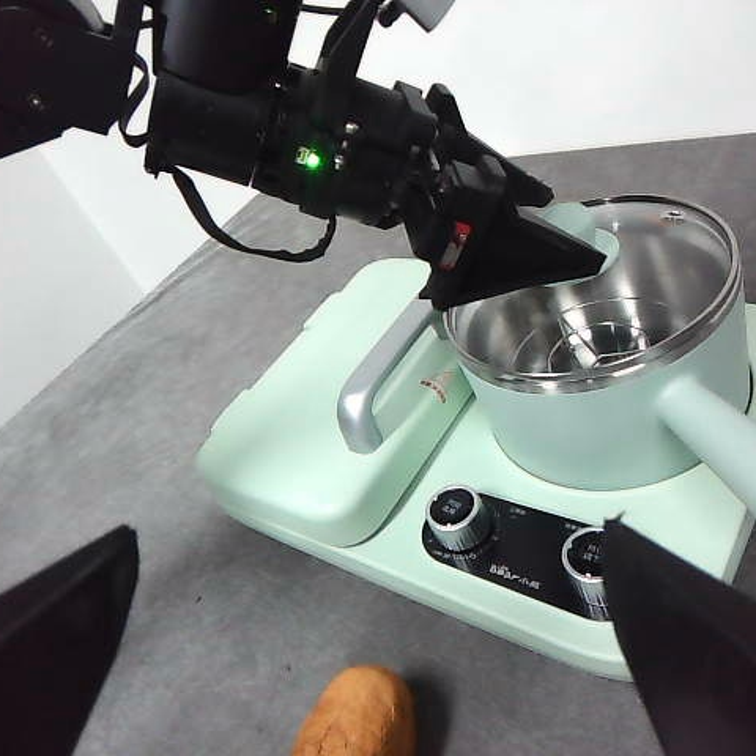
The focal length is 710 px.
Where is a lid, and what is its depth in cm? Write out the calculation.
Position in the image: (585, 334)
Edge pixels: (499, 385), (714, 215)
Size in pixels = sqrt((714 - 499)**2 + (385 - 215)**2) = 274 px
Actual size ~ 15.0 cm
Depth = focal length * actual size / size in pixels = 710 * 15.0 / 274 = 38.9 cm
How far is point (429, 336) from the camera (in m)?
0.484
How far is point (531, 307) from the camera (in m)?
0.424
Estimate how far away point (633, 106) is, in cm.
75.1
